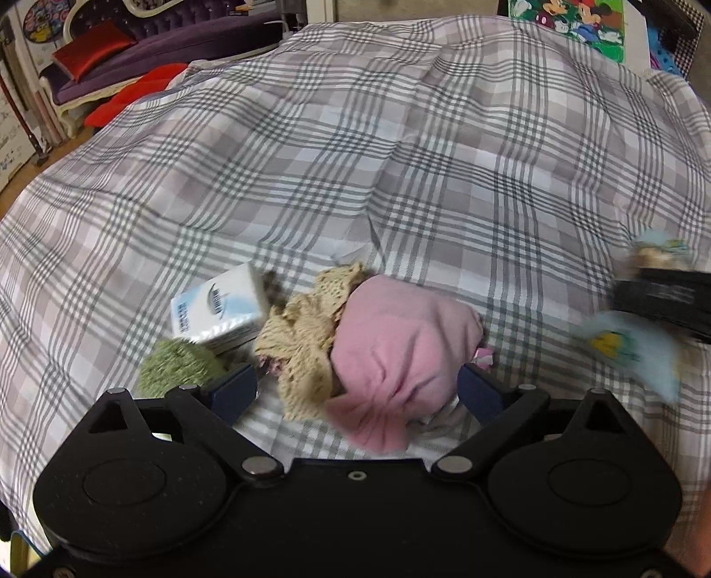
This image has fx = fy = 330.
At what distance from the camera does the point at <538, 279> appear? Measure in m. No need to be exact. Approximately 0.24 m
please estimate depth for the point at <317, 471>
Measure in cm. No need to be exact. Approximately 6 cm
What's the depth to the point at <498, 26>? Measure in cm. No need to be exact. Approximately 35 cm
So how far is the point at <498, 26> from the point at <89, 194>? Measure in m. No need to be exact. Approximately 0.62 m
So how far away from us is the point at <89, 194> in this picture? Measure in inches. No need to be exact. Approximately 11 in
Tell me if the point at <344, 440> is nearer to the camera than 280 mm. Yep
